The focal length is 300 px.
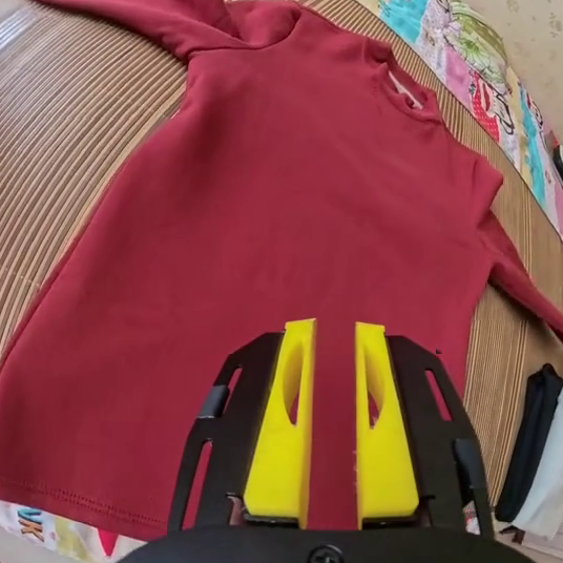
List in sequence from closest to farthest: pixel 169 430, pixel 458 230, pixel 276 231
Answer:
1. pixel 169 430
2. pixel 276 231
3. pixel 458 230

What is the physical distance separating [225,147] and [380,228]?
217 mm

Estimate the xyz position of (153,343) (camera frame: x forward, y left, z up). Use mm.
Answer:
(243, 112, -50)

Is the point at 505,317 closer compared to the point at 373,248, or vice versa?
the point at 373,248

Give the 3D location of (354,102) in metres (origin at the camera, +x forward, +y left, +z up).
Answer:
(0.411, -0.099, 0.282)

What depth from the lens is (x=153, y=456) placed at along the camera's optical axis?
0.712 feet

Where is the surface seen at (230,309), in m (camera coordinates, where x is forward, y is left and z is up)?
(0.279, 0.048, -0.025)

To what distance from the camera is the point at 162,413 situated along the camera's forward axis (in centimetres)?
23.1

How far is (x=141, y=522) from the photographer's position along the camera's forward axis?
0.192 meters

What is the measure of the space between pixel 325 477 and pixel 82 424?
0.815 ft

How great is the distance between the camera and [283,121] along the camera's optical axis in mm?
344

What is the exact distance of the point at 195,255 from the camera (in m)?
0.275

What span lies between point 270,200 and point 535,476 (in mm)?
746

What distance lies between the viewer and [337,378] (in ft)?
1.009

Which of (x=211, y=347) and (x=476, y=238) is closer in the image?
(x=211, y=347)

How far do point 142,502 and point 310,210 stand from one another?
0.340 meters

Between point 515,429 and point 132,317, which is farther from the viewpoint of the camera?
point 515,429

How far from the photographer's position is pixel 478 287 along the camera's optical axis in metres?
0.441

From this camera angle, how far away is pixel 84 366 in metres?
0.212

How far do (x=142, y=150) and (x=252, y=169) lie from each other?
0.115 meters

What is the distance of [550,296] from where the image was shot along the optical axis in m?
0.636

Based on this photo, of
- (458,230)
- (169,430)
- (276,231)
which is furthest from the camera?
(458,230)

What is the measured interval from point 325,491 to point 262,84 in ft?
1.612
